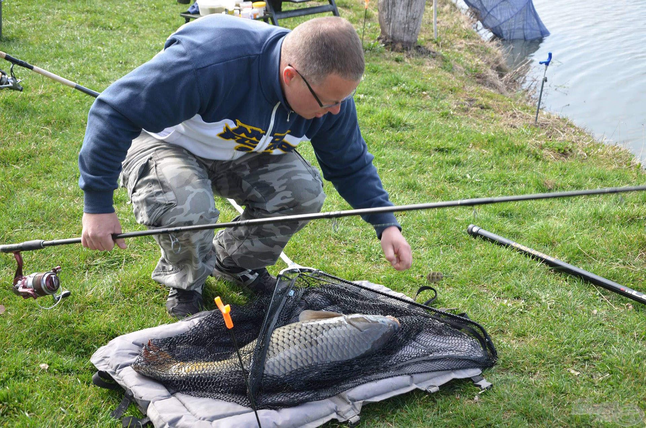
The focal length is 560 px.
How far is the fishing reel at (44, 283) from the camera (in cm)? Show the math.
Endpoints: (13, 291), (70, 291)
True span ≈ 24.5 cm
Apparent span = 70 − 13 = 57 px
Depth = focal length × true span ÷ apparent span = 560 × 24.5 ÷ 57 = 240.7 cm
